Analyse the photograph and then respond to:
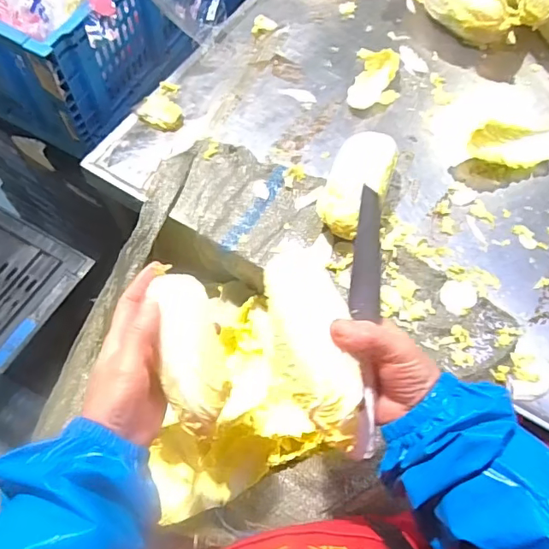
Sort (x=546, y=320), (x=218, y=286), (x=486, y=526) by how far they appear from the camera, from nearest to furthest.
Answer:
(x=486, y=526) < (x=546, y=320) < (x=218, y=286)

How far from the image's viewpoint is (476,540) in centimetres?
31.6

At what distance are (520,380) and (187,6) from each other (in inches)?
25.42

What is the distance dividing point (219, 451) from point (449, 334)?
297 mm

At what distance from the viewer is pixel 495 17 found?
716mm

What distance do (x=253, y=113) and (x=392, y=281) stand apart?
1.012 ft

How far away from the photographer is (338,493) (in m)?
0.528

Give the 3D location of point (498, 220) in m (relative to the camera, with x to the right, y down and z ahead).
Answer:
(0.285, -0.069, 0.631)

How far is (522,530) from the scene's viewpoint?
30.1cm

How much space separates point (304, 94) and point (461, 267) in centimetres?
32.6

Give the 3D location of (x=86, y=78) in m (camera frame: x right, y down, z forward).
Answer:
(-0.244, -0.255, 0.644)

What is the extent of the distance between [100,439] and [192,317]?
11.2 centimetres

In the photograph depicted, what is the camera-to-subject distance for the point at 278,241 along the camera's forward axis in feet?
2.017

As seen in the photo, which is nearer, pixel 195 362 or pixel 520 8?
pixel 195 362

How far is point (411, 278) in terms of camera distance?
0.593 metres

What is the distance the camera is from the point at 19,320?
768mm

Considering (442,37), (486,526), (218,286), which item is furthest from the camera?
(442,37)

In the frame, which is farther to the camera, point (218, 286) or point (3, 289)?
point (3, 289)

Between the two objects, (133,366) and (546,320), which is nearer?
(133,366)

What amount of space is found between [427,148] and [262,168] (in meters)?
0.228

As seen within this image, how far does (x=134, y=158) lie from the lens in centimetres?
65.7

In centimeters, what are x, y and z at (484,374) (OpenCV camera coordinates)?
(22.9, 11.0, 54.1)

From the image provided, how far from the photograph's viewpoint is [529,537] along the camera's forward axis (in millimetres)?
298
